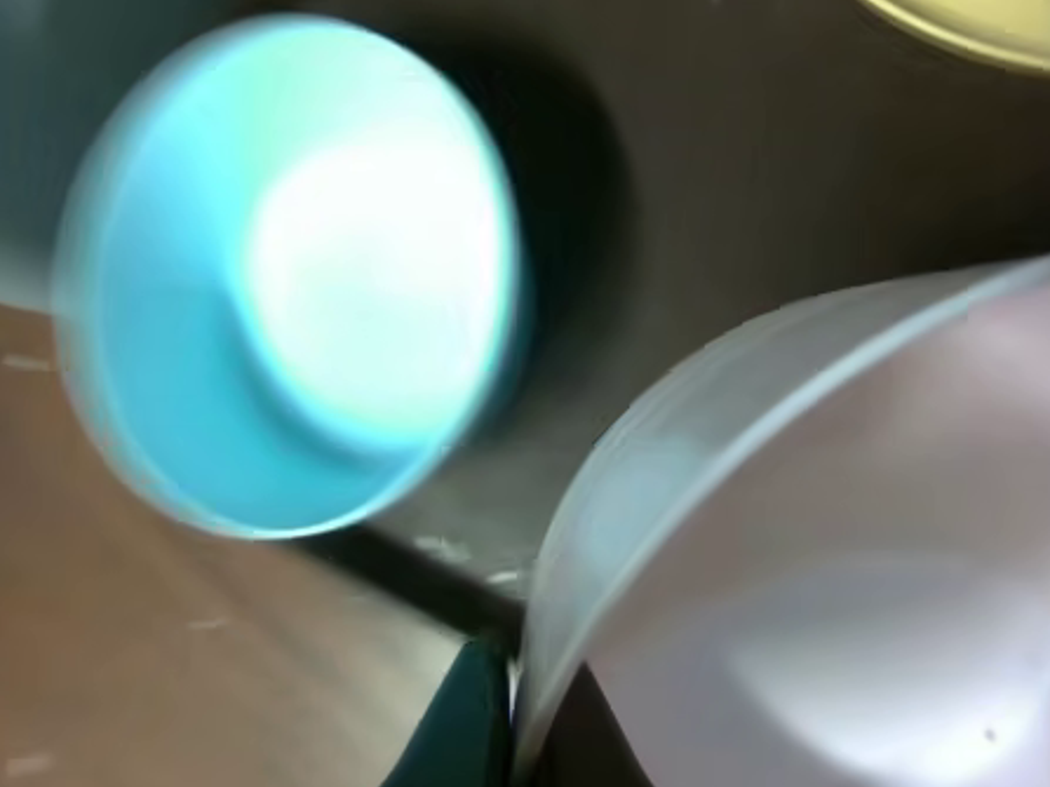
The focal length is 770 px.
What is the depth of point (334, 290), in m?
0.221
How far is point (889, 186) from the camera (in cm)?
17.5
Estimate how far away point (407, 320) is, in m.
0.211
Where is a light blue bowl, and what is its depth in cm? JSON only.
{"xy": [290, 285], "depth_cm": 22.6}
